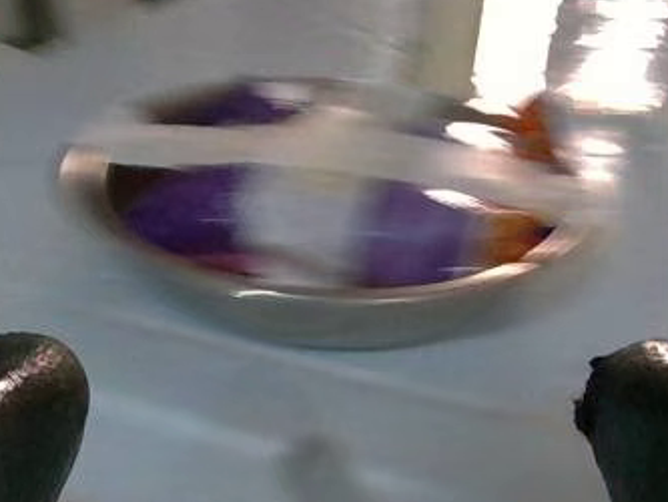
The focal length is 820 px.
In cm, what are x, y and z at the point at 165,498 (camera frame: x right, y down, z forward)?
(-4.3, 6.3, 19.9)

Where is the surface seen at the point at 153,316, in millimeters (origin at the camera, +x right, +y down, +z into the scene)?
(-53, 19, 237)

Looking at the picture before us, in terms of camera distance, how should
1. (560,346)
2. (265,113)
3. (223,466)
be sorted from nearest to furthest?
1. (223,466)
2. (560,346)
3. (265,113)

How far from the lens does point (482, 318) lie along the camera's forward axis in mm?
250

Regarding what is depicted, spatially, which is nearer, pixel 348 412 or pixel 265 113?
pixel 348 412

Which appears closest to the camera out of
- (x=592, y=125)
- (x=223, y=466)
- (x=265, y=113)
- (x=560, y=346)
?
(x=223, y=466)

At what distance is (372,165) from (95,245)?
0.324 ft

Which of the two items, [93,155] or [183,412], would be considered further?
[93,155]

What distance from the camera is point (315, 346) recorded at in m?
0.226

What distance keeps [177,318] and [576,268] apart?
0.137m

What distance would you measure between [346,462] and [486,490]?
0.032m

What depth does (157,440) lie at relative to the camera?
197 mm

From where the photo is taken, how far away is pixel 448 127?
295 millimetres

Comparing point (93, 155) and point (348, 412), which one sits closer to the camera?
point (348, 412)

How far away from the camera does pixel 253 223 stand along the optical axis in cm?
23.8

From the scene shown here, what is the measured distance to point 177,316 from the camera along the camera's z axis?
23.8 cm

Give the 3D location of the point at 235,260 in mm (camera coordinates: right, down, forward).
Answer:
(-28, 3, 235)

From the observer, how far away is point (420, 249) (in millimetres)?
230

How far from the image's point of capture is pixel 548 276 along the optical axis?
0.277m

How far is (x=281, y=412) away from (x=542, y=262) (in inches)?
3.22

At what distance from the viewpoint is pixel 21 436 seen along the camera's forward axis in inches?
3.17

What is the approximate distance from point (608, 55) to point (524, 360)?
0.225m
